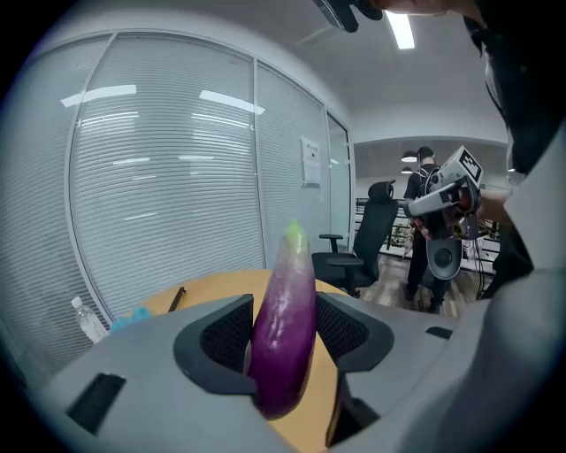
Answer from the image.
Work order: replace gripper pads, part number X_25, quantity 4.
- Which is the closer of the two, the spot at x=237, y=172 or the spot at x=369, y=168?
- The spot at x=237, y=172.
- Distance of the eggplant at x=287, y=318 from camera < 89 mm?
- Yes.
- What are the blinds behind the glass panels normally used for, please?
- Privacy and blocking light.
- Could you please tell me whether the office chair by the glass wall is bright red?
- No, the chair is black.
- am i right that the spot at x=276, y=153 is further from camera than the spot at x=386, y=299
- No.
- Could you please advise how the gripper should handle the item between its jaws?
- Please hold it gently but securely so that its skin isn't bruised or pierced.
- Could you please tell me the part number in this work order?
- X_25
